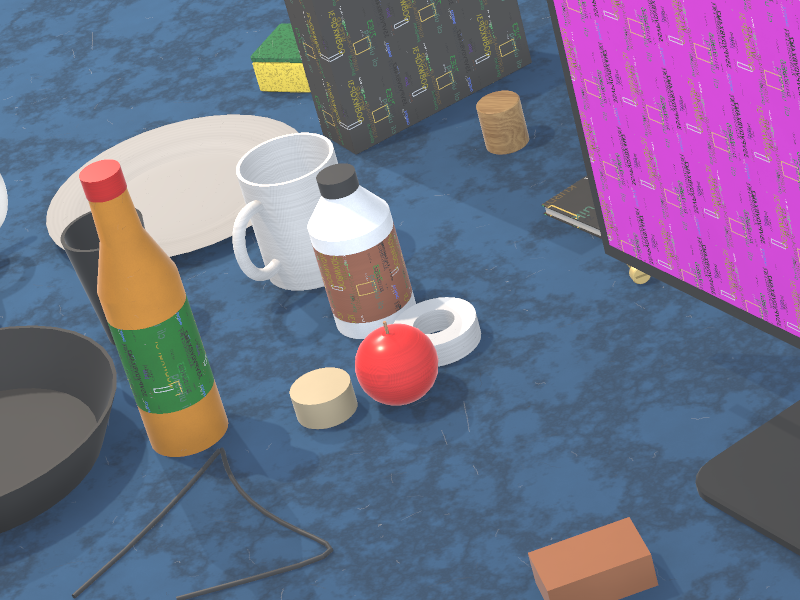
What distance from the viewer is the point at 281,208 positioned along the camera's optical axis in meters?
2.086

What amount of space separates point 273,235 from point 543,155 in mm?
255

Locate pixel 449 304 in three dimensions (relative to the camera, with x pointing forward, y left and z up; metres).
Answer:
(2.023, -0.037, -0.003)

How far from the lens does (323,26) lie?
2.227 metres

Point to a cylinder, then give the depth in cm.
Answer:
[502,122], 221.4 cm

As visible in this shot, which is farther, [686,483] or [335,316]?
[335,316]

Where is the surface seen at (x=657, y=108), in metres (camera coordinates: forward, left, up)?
(1.741, -0.168, 0.125)

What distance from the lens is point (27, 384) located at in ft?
6.869

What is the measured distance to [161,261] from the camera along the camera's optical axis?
1906mm

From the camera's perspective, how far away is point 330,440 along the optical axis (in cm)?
194.4

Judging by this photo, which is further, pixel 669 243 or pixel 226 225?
pixel 226 225

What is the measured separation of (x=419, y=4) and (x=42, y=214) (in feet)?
1.243

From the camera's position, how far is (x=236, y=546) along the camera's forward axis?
186.3 centimetres

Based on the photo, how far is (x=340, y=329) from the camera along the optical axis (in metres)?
2.058

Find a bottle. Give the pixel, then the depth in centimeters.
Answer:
(151, 323), 190.9 centimeters

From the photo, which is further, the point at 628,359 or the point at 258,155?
the point at 258,155

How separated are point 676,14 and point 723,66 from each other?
0.151 ft

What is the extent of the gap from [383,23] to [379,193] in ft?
0.485

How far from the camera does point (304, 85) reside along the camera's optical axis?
2404 mm
